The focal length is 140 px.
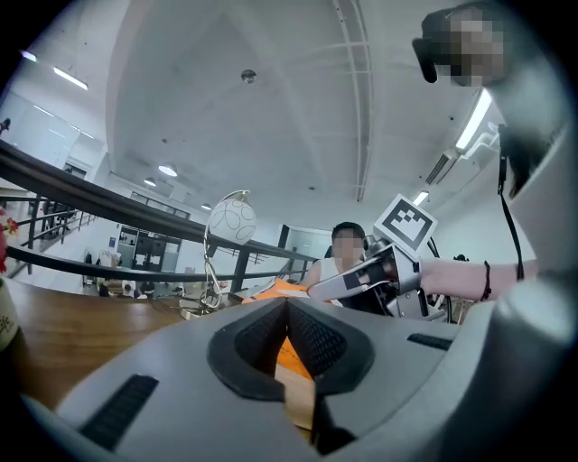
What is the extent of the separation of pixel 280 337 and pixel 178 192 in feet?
21.425

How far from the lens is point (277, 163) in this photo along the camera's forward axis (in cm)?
350.5

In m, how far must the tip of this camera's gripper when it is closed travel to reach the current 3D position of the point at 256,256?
5.526

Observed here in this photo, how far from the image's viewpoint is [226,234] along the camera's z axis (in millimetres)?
318

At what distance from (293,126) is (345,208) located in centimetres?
305.7

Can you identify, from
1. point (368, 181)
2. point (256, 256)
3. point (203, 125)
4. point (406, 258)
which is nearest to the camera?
point (406, 258)

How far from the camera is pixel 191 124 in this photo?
2.355 metres

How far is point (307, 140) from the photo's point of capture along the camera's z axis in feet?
8.557

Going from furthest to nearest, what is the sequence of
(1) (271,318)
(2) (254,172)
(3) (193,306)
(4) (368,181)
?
(2) (254,172) → (4) (368,181) → (3) (193,306) → (1) (271,318)

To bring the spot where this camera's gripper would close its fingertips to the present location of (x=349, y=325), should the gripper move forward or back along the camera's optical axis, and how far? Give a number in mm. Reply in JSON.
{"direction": "back", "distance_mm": 52}

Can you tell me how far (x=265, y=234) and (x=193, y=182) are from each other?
12.388 feet

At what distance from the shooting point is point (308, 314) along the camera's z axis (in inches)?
3.03

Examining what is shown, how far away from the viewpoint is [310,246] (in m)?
5.332

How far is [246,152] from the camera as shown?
327.2 centimetres

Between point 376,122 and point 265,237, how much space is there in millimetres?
5042

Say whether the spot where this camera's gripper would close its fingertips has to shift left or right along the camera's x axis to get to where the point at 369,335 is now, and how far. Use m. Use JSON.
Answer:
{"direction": "right", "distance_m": 0.031}

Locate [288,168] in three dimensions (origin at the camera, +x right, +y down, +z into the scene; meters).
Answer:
(0.051, -1.751, 3.589)

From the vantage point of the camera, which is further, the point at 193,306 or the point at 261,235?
the point at 261,235

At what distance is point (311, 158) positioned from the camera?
3.078 metres

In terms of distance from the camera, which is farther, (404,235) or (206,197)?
(206,197)

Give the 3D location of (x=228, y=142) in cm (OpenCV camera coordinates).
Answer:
(-145.8, -225.9, 294.7)

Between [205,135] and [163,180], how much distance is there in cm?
302.0

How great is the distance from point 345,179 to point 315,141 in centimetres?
141.1

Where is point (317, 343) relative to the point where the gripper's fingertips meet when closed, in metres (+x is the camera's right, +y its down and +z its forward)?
(0.010, 0.013, -0.044)

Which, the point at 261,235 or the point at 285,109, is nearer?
the point at 285,109

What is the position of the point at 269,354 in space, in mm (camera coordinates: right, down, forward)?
(-12, 86, 76)

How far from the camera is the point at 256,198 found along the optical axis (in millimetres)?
5359
